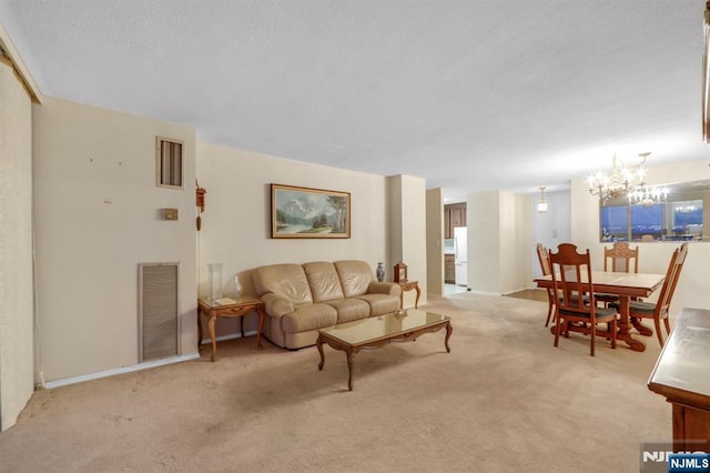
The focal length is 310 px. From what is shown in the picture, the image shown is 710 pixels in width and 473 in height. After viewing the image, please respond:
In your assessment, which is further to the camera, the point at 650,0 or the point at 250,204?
the point at 250,204

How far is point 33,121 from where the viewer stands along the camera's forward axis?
2.64 meters

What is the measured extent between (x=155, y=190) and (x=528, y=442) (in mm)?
3719

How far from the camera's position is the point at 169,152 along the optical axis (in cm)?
325

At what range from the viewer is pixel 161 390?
262 centimetres

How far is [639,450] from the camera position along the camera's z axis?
5.93 feet

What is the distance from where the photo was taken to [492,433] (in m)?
2.00

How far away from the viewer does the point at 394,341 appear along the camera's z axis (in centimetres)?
288

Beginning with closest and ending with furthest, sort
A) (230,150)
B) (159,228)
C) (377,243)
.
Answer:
(159,228), (230,150), (377,243)

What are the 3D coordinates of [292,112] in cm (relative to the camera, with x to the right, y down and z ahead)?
(-60, -119, 302)

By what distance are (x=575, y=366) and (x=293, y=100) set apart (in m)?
3.64

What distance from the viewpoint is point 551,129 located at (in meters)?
3.40

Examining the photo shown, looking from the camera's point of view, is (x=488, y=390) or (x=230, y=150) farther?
(x=230, y=150)

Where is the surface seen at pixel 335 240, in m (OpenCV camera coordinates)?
(-0.32, 0.06, 5.15)

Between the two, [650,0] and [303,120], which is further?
[303,120]

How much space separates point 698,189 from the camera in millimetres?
4812

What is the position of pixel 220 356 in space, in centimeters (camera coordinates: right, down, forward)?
(-144, 129, 336)

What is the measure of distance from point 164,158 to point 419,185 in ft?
14.0

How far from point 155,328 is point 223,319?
90 cm

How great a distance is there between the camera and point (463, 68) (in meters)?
2.23

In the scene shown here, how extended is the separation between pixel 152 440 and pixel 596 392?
326 centimetres

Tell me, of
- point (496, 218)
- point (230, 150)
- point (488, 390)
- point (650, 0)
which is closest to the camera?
point (650, 0)

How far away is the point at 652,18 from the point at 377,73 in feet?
5.20
